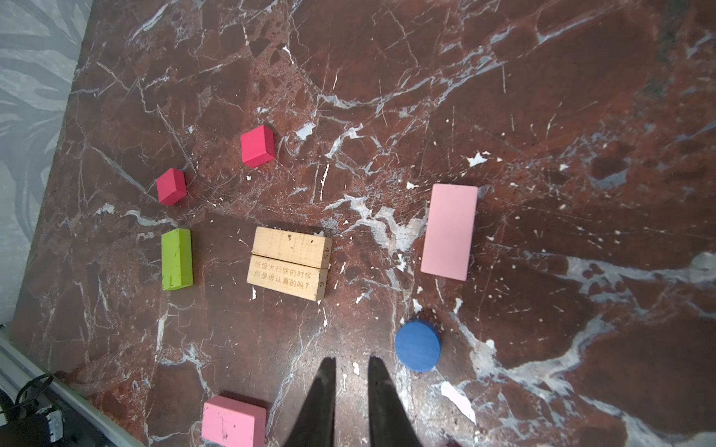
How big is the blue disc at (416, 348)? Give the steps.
Real size ≈ 3.3 cm
Edges: (402, 363), (436, 328)
Apparent size = √((436 − 402)² + (363 − 328)²) = 49 px
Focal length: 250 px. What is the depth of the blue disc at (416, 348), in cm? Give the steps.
Depth = focal length × real size / apparent size = 250 × 3.3 / 49 = 16.8 cm
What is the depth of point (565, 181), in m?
0.164
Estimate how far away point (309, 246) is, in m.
0.214
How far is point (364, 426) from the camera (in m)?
0.191
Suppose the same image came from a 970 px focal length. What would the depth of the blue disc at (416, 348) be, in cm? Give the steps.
Depth = focal length × real size / apparent size = 970 × 3.3 / 49 = 65.3 cm
